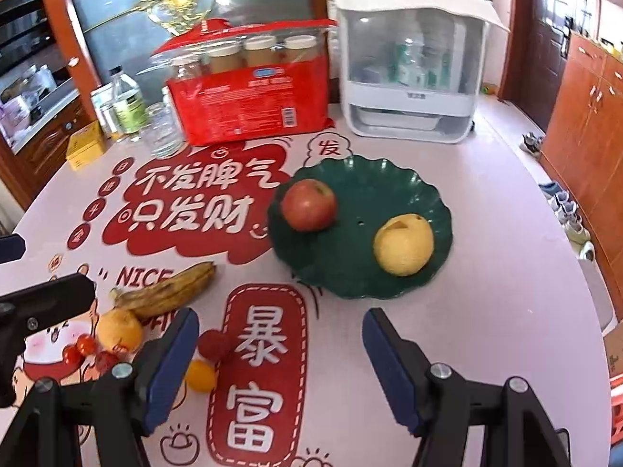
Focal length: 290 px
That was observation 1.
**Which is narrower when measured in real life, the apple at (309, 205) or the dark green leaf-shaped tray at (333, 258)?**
the apple

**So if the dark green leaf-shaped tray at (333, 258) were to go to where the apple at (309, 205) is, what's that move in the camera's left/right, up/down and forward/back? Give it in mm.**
28 mm to the left, then 63 mm up, then 1 mm back

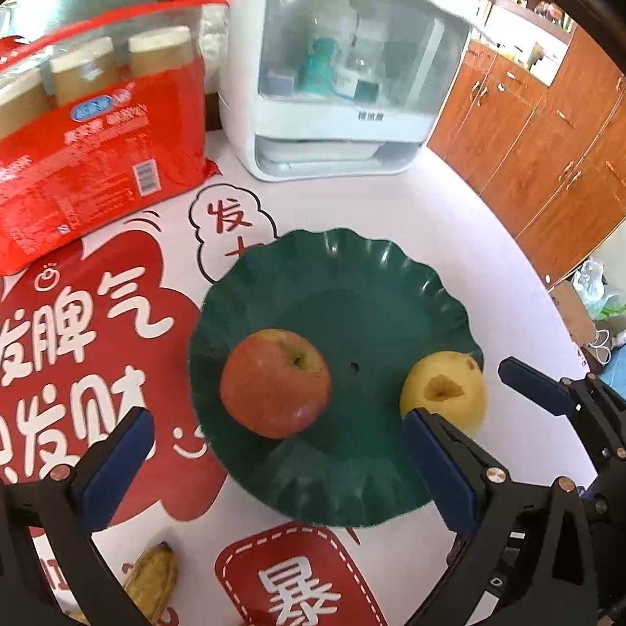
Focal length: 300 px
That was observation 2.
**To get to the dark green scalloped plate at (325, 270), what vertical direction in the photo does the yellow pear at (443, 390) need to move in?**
up

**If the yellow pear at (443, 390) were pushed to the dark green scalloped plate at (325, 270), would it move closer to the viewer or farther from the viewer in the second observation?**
farther

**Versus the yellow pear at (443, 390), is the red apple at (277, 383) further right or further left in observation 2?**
left

